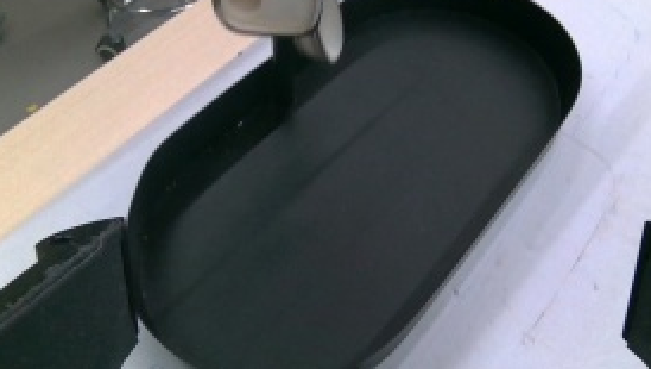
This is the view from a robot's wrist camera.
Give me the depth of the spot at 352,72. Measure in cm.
about 33.3 cm
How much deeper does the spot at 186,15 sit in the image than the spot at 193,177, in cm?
about 10.9 cm
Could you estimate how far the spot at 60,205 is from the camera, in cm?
about 28.6 cm
